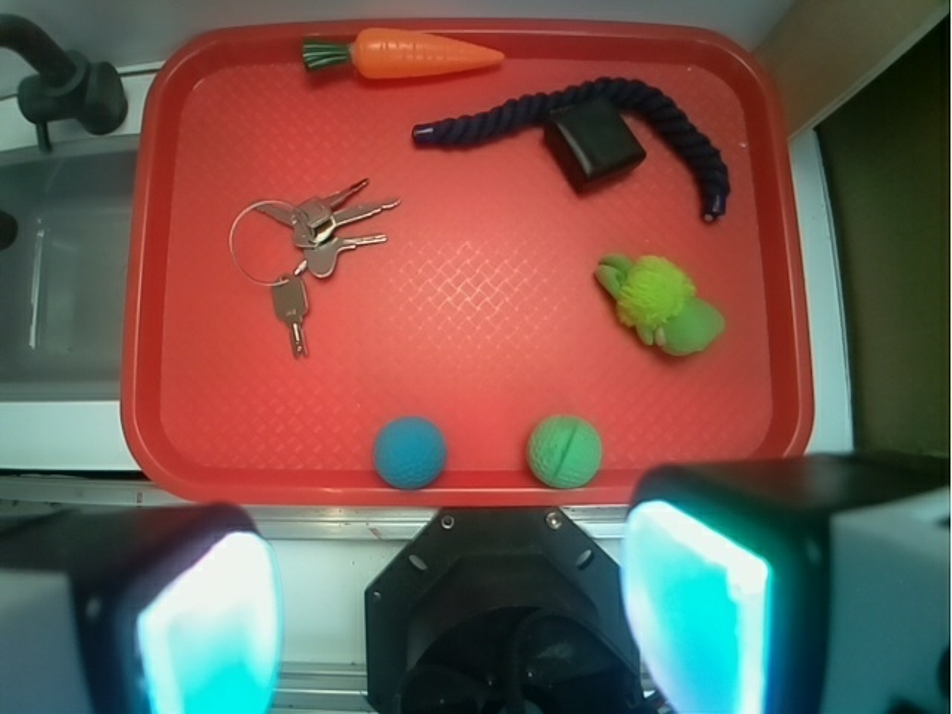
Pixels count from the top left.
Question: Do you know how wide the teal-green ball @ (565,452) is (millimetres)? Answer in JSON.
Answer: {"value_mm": 39}

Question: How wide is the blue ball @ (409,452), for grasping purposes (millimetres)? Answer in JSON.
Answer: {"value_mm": 39}

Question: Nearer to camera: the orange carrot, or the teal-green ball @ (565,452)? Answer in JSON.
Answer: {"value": "teal-green ball"}

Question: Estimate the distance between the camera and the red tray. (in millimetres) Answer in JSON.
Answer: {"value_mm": 292}

